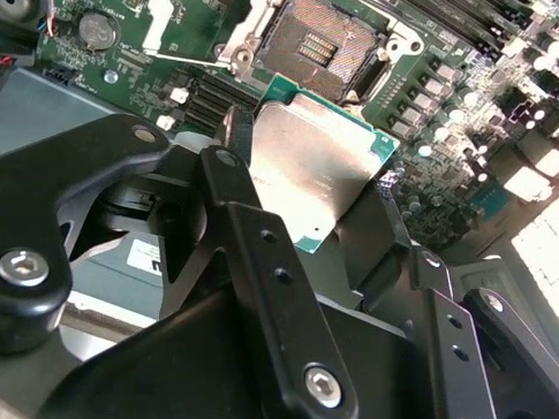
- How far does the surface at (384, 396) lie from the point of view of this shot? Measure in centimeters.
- 8 cm
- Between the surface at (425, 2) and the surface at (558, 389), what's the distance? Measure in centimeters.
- 21 cm
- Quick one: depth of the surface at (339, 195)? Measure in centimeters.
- 15 cm
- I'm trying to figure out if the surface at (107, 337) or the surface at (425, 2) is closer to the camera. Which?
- The surface at (107, 337)
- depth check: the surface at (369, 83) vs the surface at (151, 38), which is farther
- The surface at (369, 83)
